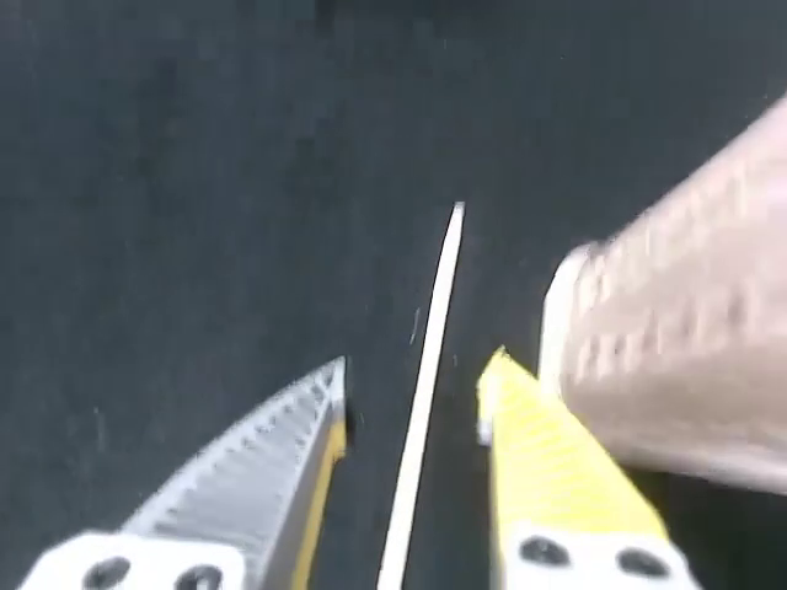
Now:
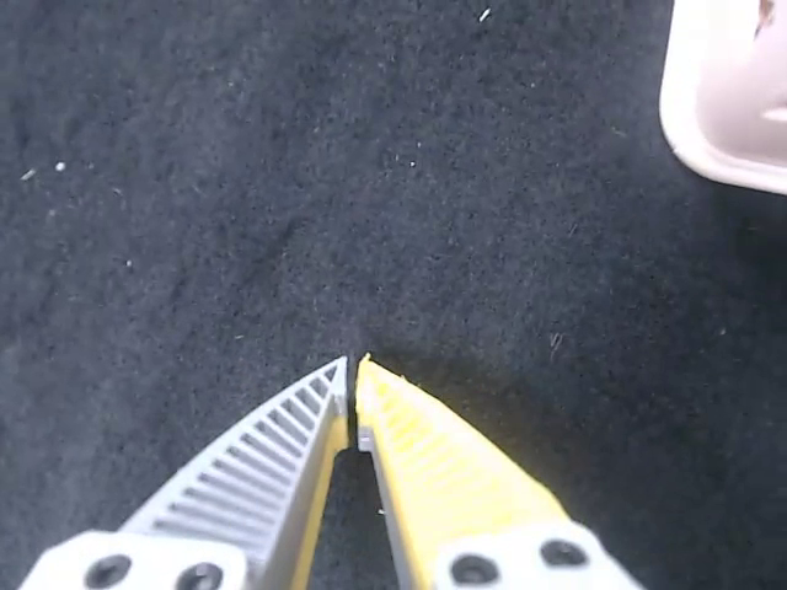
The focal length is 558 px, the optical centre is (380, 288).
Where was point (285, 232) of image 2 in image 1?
hidden
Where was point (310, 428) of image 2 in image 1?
on the gripper
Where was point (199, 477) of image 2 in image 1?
on the gripper
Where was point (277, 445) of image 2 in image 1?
on the gripper
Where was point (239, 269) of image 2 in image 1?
hidden
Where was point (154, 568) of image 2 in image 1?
on the gripper
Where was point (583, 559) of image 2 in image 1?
on the gripper
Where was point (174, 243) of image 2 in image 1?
hidden
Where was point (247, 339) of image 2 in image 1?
hidden
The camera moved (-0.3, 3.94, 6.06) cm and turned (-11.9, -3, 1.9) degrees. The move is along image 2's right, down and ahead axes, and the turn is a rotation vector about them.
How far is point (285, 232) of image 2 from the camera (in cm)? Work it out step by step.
Same point in image 1: hidden, so can't triangulate
Depth ≈ 13.7 cm
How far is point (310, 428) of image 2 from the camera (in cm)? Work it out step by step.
Same point in image 1: it moves with the camera, so can't triangulate
Depth ≈ 10.6 cm
